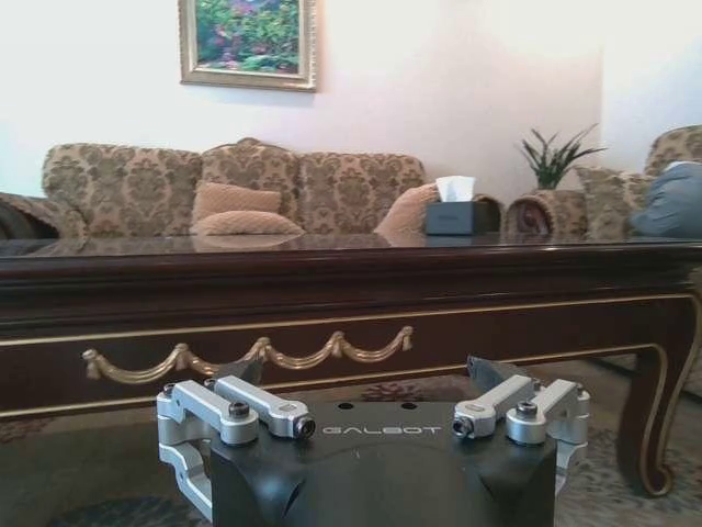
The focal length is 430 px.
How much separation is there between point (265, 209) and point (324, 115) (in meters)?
0.84

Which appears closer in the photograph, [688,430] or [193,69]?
[688,430]

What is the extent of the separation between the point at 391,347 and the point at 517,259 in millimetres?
242

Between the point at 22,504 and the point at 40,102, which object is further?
the point at 40,102

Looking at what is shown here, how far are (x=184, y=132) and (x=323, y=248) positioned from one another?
2285mm

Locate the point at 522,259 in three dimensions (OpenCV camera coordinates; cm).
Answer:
(28.1, -1.1, 67.6)

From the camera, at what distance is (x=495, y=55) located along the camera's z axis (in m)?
2.98

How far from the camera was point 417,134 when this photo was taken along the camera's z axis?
9.508ft

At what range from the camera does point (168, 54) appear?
2.49 m

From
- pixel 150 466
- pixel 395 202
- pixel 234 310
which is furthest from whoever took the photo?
pixel 395 202

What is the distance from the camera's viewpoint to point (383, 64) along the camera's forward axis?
2.80 meters

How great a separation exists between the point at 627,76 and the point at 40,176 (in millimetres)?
3877

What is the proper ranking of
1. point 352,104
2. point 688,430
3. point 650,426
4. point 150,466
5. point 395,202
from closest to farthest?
point 650,426 < point 150,466 < point 688,430 < point 395,202 < point 352,104

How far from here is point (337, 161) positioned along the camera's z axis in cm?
248.9

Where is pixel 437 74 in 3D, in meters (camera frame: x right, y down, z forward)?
(0.624, -1.303, 2.895)

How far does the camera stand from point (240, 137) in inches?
103.60

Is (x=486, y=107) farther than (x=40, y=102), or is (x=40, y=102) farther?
(x=486, y=107)

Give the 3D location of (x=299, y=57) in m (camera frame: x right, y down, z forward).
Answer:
(-0.280, -1.301, 2.662)

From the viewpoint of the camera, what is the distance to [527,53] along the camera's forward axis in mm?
3047

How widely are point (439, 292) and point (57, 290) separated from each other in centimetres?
51.6

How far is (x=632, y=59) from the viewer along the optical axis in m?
2.99

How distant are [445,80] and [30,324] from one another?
9.639 feet

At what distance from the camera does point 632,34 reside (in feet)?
9.80
